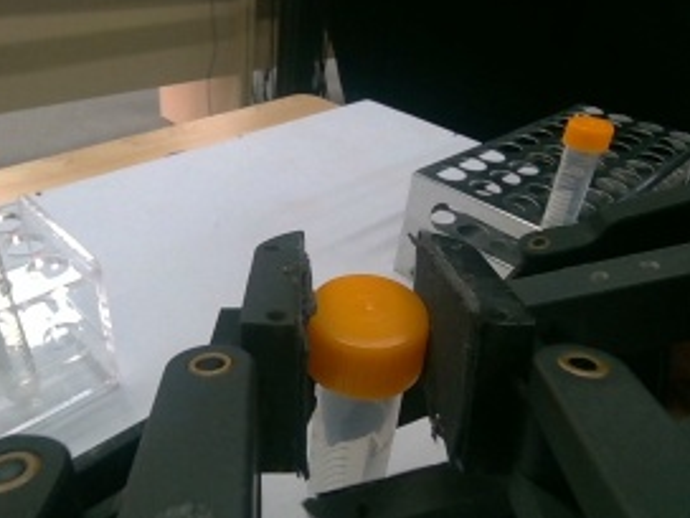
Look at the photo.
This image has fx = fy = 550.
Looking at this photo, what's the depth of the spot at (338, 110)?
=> 62.8 centimetres.
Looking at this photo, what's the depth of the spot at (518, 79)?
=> 114.3 centimetres.
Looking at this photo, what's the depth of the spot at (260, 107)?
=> 66.4 centimetres.
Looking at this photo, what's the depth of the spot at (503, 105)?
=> 119.1 centimetres.
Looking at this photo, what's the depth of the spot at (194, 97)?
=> 210.9 centimetres.
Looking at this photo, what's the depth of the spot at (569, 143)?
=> 27.6 centimetres.
